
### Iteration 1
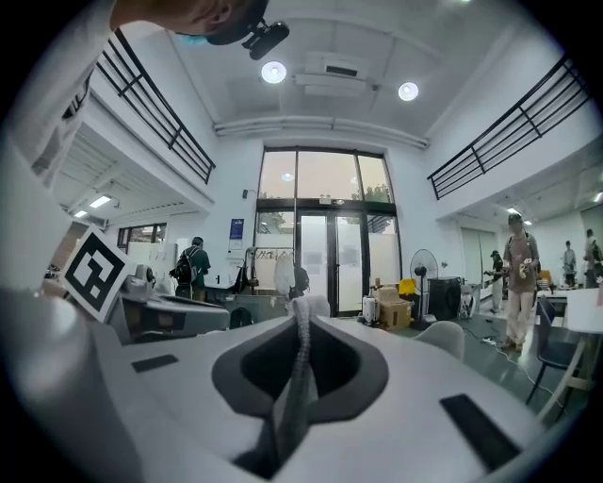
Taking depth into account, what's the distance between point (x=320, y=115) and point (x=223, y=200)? approx. 315 cm

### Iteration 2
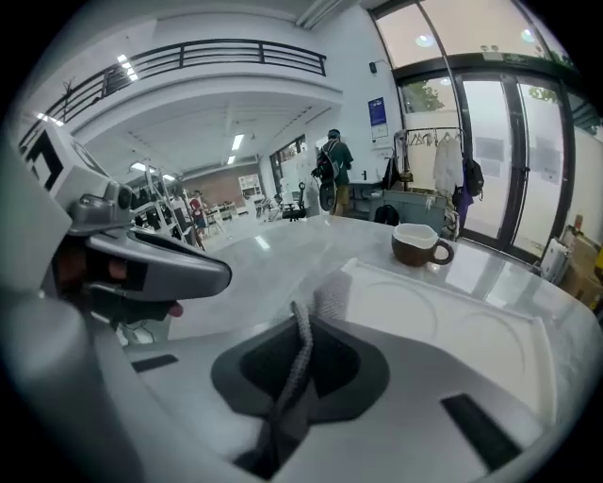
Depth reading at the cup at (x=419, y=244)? approx. 23 cm
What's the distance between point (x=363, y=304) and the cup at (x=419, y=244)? approx. 19 cm
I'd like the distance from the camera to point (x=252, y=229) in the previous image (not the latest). approx. 290 cm
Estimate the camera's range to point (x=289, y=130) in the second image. approx. 358 cm
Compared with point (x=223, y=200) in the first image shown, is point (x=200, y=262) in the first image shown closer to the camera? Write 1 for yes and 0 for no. 1
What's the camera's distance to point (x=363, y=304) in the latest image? approx. 13 cm
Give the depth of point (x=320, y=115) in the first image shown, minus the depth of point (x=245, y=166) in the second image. -190 cm
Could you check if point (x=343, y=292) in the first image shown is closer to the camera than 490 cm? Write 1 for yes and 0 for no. 1
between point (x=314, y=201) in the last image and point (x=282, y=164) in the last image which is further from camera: point (x=282, y=164) in the last image
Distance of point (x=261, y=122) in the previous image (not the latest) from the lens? approx. 292 cm
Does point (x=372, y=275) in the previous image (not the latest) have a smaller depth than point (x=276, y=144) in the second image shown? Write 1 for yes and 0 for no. 1
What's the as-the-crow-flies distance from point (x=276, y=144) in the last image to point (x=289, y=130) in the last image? approx. 101 cm
